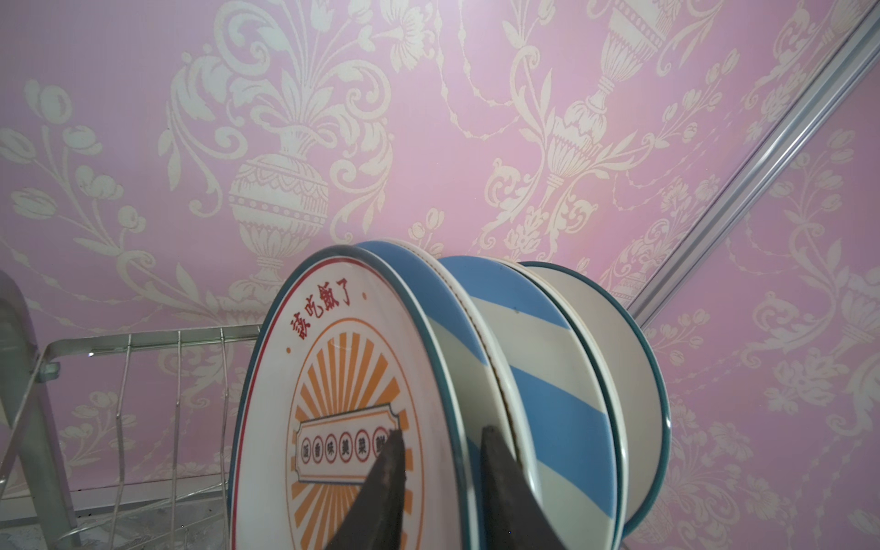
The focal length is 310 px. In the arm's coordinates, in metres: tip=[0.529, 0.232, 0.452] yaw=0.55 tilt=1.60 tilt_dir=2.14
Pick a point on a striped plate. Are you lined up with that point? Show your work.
Striped plate: at (537, 381)
Where the gripper would land, going straight down: (439, 444)
Error right in the image: about 0.056 m
Error up in the image: about 0.056 m
Image right, in the arm's axes = (cos(yaw), sin(yaw)) = (cos(0.55), sin(0.55)) = (0.853, 0.523)
Image up, in the arm's axes = (-sin(yaw), cos(yaw)) = (-0.523, 0.853)
Move = error right * image right + error up * image up = 0.056 * (0.853, 0.523) + 0.056 * (-0.523, 0.853) = (0.018, 0.077) m
Goal = tip + move = (0.529, 0.232) + (0.018, 0.077) = (0.547, 0.309) m
Length of the move = sqrt(0.018^2 + 0.077^2) = 0.079 m
Lined up (within 0.02 m)? 0.079 >= 0.02, so no
